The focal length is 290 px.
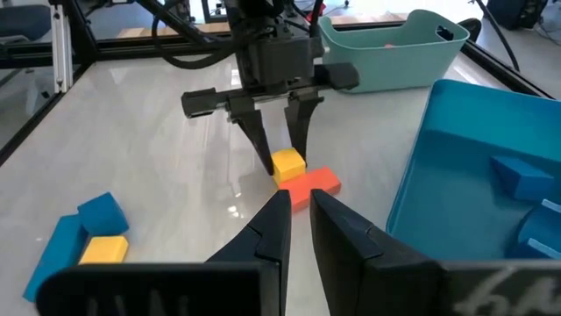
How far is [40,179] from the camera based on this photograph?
32.8 centimetres

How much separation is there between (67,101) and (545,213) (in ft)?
2.034

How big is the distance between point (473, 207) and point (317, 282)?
0.578 feet

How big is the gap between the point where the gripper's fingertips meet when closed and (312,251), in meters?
0.159

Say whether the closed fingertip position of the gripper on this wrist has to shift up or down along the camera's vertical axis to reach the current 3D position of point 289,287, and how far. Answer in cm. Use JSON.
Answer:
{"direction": "down", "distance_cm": 8.7}

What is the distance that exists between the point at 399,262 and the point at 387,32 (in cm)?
53.5

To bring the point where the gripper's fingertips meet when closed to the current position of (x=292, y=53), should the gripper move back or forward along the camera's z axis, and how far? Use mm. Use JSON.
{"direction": "forward", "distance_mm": 124}

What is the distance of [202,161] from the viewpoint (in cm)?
34.2

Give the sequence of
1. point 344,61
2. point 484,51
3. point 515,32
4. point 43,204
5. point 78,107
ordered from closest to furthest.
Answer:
1. point 43,204
2. point 344,61
3. point 78,107
4. point 484,51
5. point 515,32

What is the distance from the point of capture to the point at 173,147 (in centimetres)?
36.1

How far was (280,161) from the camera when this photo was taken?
0.965 ft

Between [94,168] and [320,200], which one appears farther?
[94,168]

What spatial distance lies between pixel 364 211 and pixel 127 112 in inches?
14.19

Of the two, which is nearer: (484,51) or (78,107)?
(78,107)

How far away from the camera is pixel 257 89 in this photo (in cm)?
27.9

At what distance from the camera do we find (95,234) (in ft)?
0.842

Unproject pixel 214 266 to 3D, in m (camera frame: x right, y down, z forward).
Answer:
(-0.008, 0.014, 0.035)

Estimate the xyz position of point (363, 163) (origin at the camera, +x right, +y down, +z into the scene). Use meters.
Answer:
(0.098, 0.008, 0.331)

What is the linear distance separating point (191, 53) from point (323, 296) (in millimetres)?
505

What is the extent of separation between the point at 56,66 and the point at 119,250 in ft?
1.356

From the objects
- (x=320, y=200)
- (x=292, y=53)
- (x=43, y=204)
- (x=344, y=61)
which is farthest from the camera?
(x=344, y=61)

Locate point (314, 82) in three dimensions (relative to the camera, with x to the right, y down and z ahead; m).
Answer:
(0.036, -0.076, 0.294)

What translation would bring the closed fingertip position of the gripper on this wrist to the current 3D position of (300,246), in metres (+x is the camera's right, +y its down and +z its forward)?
(0.009, 0.062, 0.148)

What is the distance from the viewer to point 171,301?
3.5cm

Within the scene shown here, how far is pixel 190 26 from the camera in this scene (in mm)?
537

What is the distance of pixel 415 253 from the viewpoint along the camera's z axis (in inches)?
2.45

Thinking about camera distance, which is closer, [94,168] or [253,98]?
[253,98]
